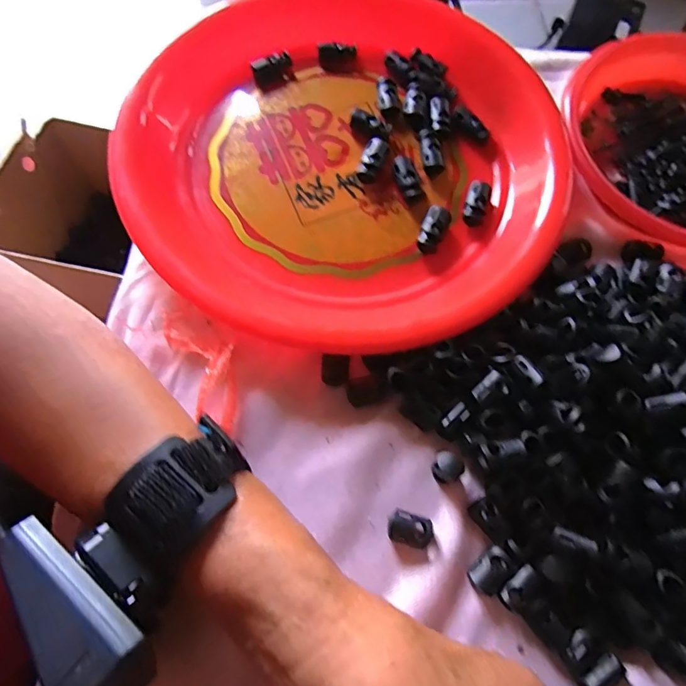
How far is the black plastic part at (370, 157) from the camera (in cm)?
29.4
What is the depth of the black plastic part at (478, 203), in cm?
28.9
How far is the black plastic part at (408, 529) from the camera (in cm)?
22.6
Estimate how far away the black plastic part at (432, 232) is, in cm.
28.1
